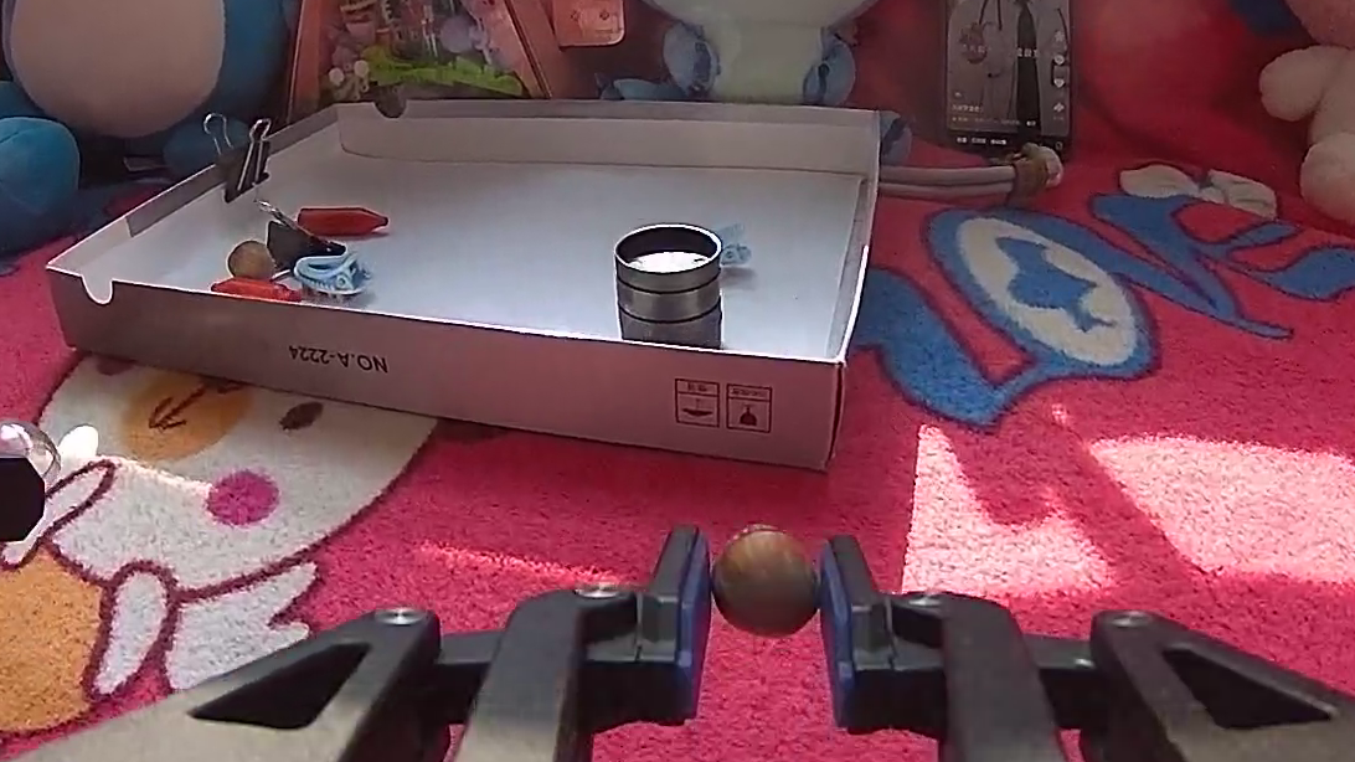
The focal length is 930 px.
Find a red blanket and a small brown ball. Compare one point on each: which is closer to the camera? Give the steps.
Red blanket: at (1207, 530), depth: about 22.0 cm
Small brown ball: at (766, 578), depth: about 11.7 cm
Compare the depths: 11.7 < 22.0
Closer: small brown ball
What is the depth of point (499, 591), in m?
0.21
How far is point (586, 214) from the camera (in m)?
0.40
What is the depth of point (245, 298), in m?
0.26
